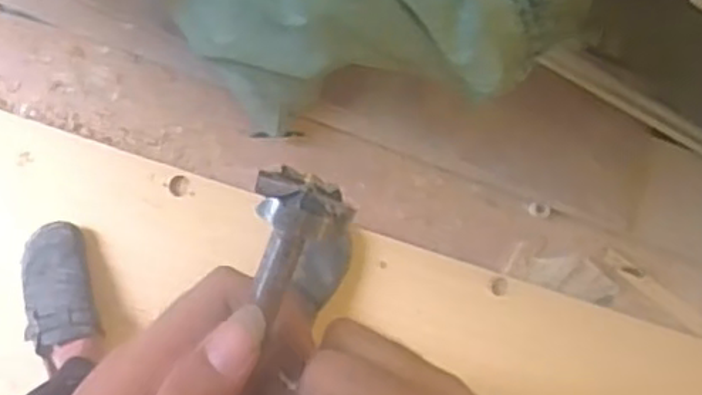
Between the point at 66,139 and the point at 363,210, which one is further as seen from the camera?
the point at 363,210

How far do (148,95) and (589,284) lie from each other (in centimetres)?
89.6

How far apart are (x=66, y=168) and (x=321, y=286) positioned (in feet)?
1.54

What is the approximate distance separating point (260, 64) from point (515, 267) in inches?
25.81

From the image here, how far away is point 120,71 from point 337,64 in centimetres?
37.8

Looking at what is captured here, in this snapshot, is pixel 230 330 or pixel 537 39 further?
pixel 537 39

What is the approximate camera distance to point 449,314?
1.59m

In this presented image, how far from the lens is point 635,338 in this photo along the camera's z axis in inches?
64.24

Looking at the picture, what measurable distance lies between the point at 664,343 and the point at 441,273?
17.31 inches

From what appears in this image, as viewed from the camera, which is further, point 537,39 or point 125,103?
point 125,103

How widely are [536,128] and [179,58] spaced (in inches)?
25.27

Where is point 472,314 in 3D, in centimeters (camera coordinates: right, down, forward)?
(22.3, 21.9, 161.0)

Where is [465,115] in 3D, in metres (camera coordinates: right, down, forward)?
(0.199, -0.145, 1.504)

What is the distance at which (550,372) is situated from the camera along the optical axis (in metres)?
1.67

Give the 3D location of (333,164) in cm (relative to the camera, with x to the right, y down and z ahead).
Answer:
(-3.2, -5.8, 144.2)

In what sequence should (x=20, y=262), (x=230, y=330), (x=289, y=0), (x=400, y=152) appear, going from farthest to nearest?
(x=400, y=152), (x=20, y=262), (x=289, y=0), (x=230, y=330)

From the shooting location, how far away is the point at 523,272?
1.61 m

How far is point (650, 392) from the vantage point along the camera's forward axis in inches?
65.64

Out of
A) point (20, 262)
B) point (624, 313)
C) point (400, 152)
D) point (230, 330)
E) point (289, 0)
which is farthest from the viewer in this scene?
point (624, 313)

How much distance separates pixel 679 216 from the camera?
1.64 meters

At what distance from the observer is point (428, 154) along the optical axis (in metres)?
1.52

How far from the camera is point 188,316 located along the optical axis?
30.1 centimetres

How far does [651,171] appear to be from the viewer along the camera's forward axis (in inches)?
63.32
